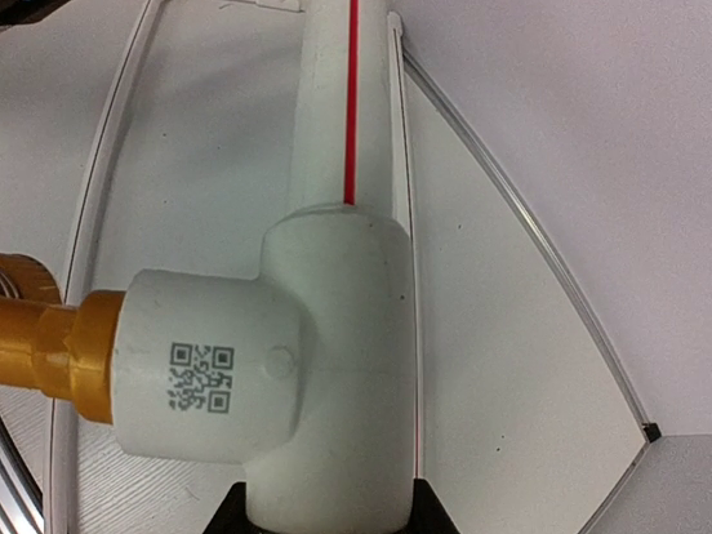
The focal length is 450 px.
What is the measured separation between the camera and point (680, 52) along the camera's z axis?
13.93 inches

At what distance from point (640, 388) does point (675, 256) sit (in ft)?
0.84

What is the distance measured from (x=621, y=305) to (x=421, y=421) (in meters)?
0.36

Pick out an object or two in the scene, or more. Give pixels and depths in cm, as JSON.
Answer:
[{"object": "tee", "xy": [315, 377], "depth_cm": 7.3}]

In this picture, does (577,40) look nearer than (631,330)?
Yes

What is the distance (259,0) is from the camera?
608 millimetres

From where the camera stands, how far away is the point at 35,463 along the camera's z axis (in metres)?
0.35

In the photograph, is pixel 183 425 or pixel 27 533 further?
pixel 27 533

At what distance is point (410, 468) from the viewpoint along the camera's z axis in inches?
3.11

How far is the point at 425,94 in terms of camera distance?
0.65 metres

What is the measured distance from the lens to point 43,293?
0.11 metres

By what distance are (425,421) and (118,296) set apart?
1.551ft

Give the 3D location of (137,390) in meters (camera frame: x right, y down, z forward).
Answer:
(-0.035, 0.020, 0.064)

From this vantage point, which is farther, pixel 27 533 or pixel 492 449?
pixel 492 449

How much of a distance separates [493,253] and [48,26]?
753 millimetres

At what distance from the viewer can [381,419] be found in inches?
2.94

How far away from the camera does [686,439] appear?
1.800 ft

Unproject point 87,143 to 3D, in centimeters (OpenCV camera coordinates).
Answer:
(-33.4, -15.7, 47.2)
